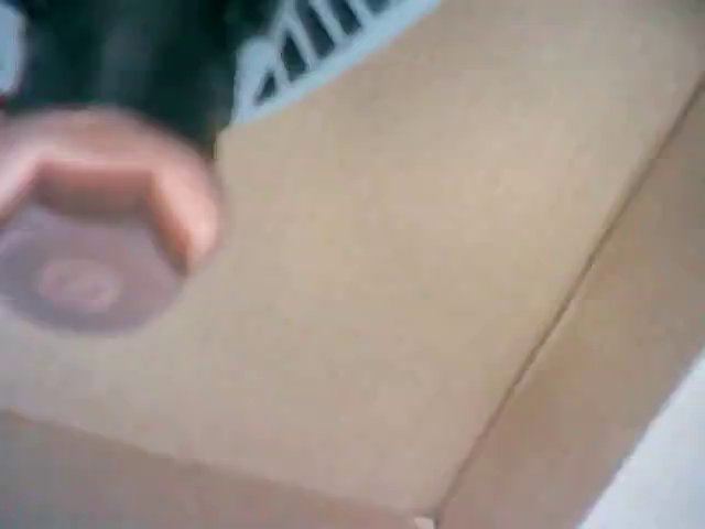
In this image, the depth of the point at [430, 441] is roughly 25 cm.
